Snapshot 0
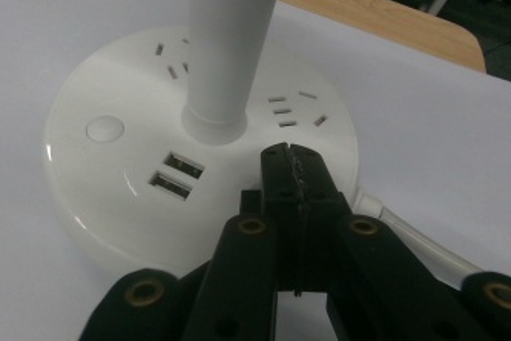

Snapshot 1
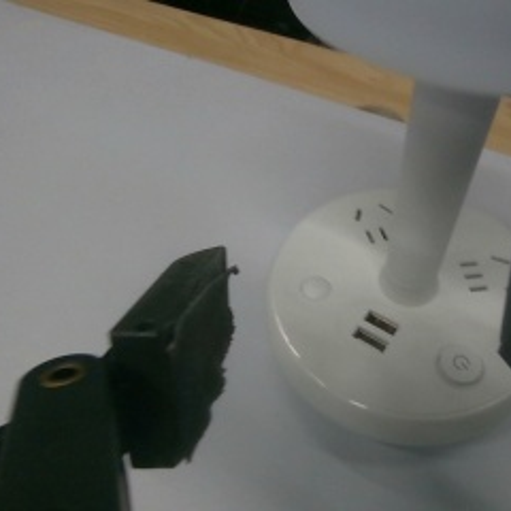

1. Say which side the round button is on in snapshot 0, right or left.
Left.
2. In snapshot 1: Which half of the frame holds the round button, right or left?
Right.
